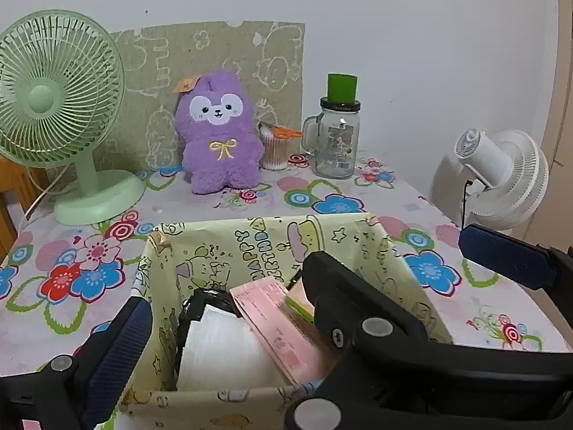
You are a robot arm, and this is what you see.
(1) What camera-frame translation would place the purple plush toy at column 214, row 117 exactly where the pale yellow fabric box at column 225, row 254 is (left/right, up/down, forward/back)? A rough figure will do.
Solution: right: 5 centimeters / down: 19 centimeters / back: 22 centimeters
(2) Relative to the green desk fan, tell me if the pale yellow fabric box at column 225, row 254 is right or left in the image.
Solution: right
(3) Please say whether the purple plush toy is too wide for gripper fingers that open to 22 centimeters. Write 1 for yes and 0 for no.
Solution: 0
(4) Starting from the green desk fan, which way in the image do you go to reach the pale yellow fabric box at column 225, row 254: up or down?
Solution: down
